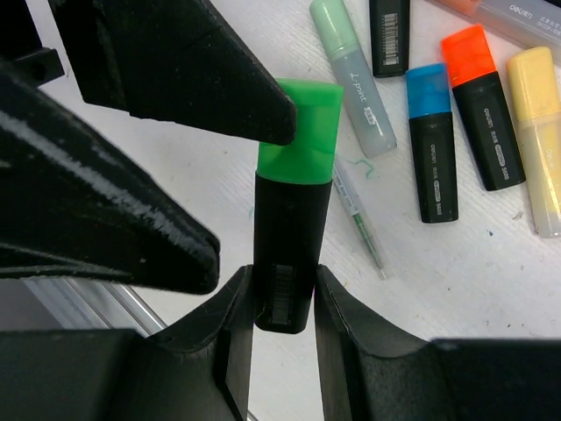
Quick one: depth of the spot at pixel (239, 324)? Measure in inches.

3.6 inches

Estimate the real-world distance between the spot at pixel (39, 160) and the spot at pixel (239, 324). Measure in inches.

2.4 inches

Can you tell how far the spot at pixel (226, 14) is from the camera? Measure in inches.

10.8 inches

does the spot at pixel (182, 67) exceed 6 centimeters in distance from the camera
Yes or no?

yes

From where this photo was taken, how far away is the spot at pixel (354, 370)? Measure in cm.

6.5 centimeters

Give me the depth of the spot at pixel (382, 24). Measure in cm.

23.0 centimeters

